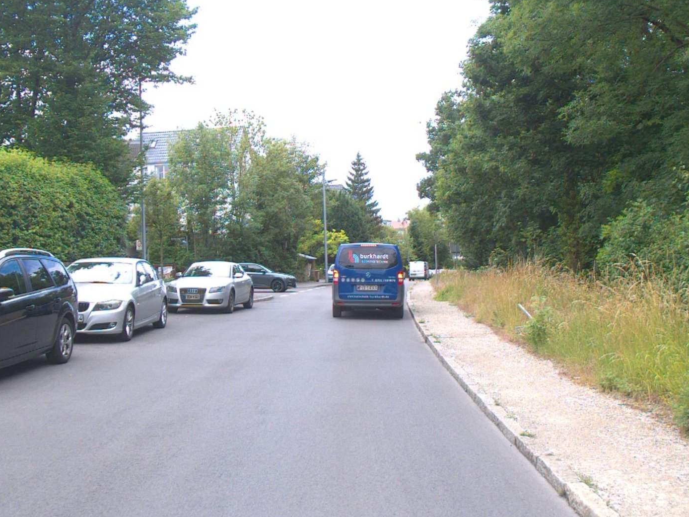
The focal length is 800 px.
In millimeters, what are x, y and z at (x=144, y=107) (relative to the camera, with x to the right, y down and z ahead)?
(-7012, -5045, 27968)

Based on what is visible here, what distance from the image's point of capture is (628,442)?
650 cm

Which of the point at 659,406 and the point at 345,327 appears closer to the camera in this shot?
the point at 659,406

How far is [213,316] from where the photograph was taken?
2101 cm

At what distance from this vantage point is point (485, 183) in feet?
121

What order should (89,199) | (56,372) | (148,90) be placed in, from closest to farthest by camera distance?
(56,372), (89,199), (148,90)

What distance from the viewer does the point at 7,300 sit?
930cm

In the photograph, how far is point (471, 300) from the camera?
2222 centimetres

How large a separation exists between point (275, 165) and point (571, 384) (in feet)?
155

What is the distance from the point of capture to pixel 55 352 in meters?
11.0

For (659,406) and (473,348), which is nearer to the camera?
(659,406)

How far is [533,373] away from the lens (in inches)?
405

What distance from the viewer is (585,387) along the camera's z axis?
30.1ft

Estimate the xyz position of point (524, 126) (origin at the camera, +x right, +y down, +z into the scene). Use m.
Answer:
(5.95, -4.14, 26.61)

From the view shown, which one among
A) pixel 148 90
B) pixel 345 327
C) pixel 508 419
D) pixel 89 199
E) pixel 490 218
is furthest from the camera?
pixel 490 218

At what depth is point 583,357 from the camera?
10206 millimetres

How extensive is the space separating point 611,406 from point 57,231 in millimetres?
15079

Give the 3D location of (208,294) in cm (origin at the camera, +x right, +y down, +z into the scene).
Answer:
(-367, 92, 2156)

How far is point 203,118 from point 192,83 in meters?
25.9

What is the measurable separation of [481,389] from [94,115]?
60.6 ft

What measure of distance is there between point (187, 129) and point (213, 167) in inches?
156

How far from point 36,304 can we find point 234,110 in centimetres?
4470

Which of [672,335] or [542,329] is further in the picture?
[542,329]
